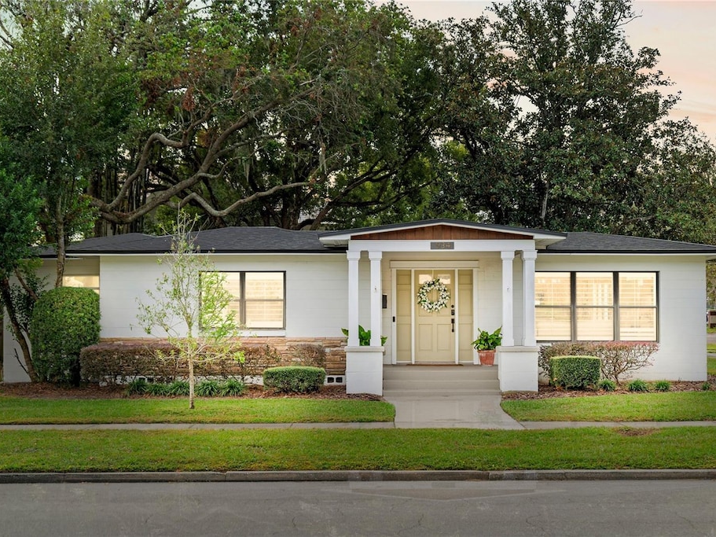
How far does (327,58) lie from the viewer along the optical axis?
27.6 meters

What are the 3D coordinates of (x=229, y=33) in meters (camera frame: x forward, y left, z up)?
(26.65, 4.62, 8.43)

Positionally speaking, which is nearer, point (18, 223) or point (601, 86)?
point (18, 223)

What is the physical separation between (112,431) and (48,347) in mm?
6805

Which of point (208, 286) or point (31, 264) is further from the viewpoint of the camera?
point (31, 264)

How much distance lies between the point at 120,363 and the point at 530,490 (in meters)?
11.3

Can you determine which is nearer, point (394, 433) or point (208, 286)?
point (394, 433)

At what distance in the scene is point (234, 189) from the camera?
3549 cm

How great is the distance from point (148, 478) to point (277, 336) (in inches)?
374

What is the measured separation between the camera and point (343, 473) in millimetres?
9089

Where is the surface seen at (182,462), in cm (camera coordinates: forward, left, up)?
(951, 224, -248)

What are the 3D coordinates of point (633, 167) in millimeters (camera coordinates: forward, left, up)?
(28242, -10567, 3884)

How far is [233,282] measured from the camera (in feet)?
61.2

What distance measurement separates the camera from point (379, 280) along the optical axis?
17.4 m

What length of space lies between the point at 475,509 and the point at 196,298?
31.3ft

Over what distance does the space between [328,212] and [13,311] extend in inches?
765

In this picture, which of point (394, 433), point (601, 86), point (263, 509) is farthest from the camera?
point (601, 86)

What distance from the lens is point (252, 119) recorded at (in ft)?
93.6

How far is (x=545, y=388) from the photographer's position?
1713 cm

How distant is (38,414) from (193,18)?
57.9 feet

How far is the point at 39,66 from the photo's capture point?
18.1m

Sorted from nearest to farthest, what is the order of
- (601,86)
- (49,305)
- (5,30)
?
(49,305)
(5,30)
(601,86)

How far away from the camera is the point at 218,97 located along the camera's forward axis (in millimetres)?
26997
